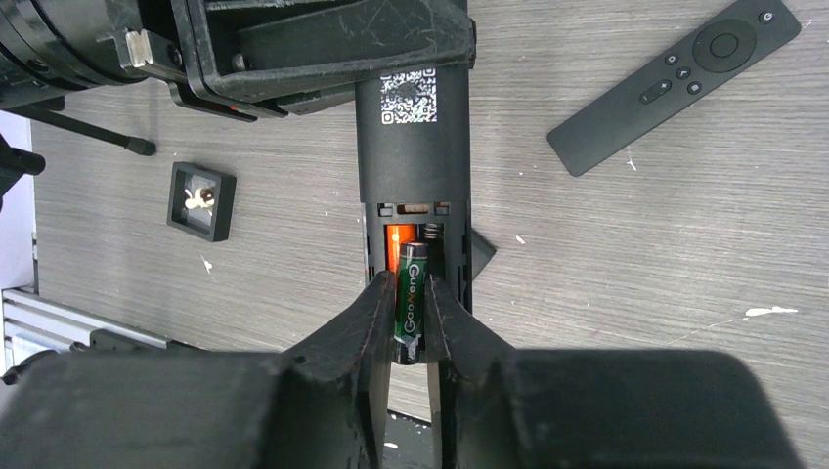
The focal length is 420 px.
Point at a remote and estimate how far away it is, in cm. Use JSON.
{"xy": [755, 24], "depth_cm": 25.3}
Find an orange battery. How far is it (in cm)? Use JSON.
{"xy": [401, 234], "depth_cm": 14.9}
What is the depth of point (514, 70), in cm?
32.0
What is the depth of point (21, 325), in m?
0.615
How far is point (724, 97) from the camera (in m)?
0.273
